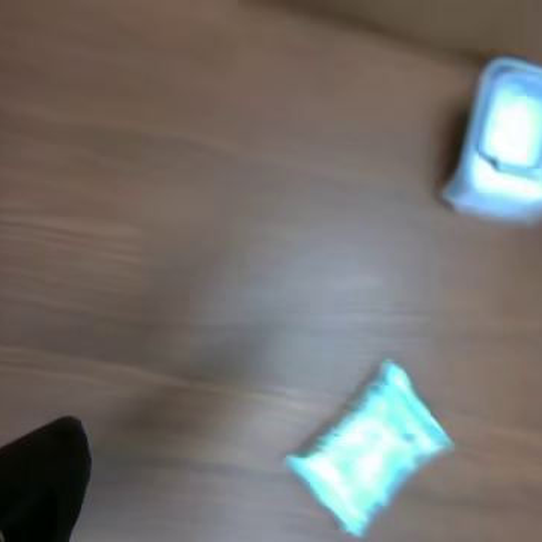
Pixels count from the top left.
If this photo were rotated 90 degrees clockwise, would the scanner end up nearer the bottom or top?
Bottom
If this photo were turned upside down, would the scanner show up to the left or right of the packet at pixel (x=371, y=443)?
Left
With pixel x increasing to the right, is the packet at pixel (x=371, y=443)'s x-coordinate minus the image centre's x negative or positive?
Positive
